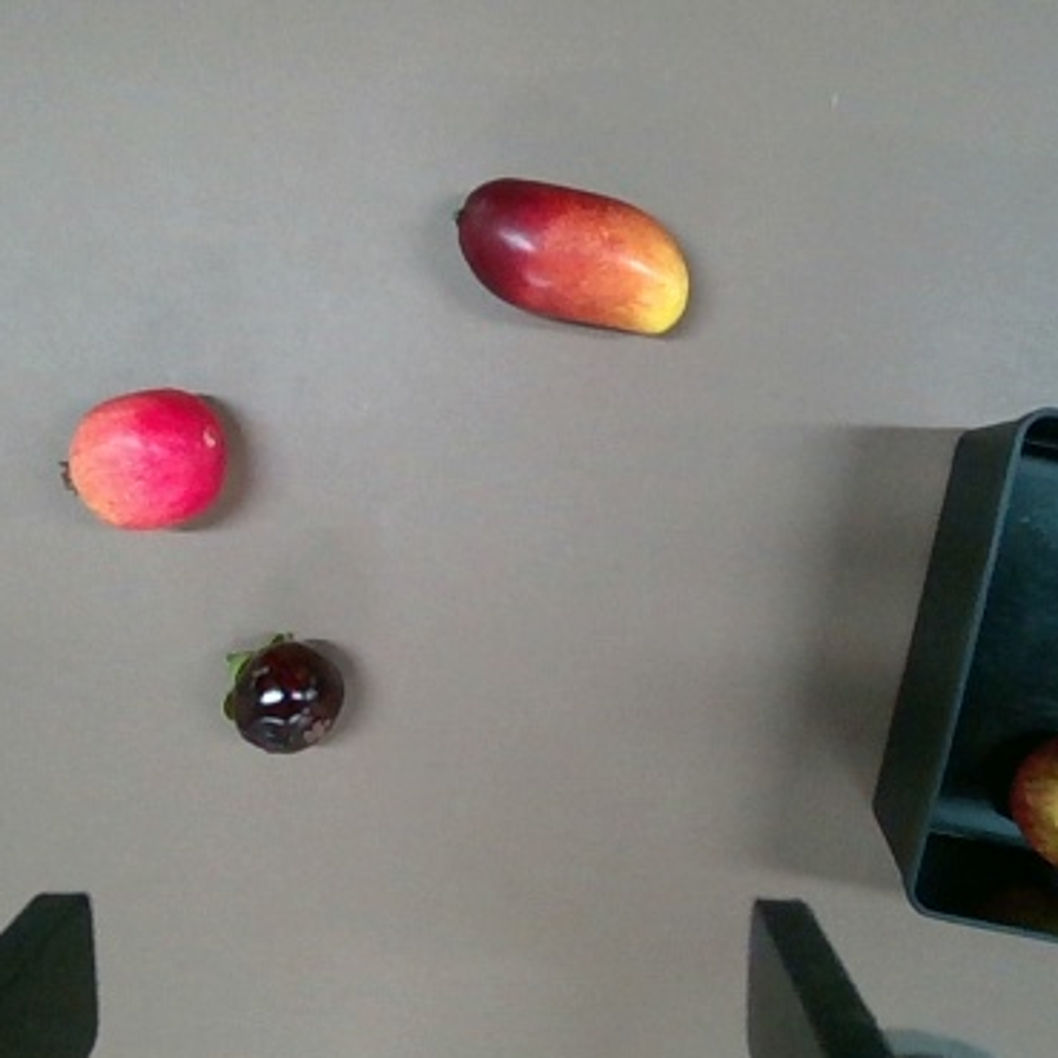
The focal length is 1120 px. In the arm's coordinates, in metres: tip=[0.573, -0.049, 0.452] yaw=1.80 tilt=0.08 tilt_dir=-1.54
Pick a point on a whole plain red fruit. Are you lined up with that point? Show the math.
Whole plain red fruit: pixel (147, 454)
Going straight down, the gripper lands at: (536, 588)
Error right in the image ≈ -0.192 m
Error up in the image ≈ 0.079 m
Image right, in the arm's axes = (cos(yaw), sin(yaw)) = (cos(1.80), sin(1.80)) = (-0.227, 0.974)
Image up, in the arm's axes = (-sin(yaw), cos(yaw)) = (-0.974, -0.227)
Move = error right * image right + error up * image up = -0.192 * (-0.227, 0.974) + 0.079 * (-0.974, -0.227) = (-0.033, -0.205) m
New position = tip + move = (0.573, -0.049) + (-0.033, -0.205) = (0.540, -0.254) m
Distance to move = sqrt((-0.033)^2 + (-0.205)^2) = 0.208 m
Lined up (within 0.02 m)? 0.208 >= 0.02, so no
